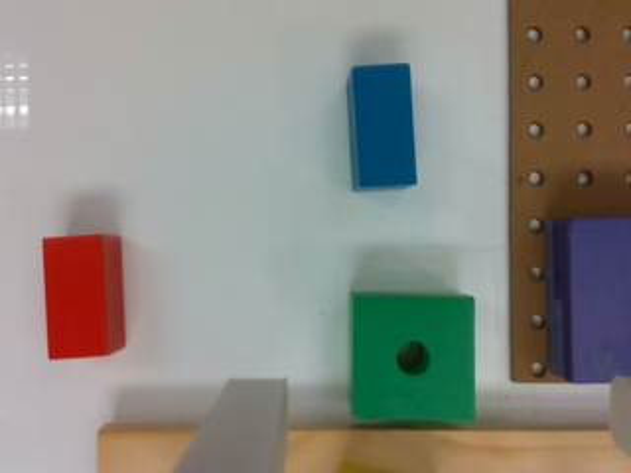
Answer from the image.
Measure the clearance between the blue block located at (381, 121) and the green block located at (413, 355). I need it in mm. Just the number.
51
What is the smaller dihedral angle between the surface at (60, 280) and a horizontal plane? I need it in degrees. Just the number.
1
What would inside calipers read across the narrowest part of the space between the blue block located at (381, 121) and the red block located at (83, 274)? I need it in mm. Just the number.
124
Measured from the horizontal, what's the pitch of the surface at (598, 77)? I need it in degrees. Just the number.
1
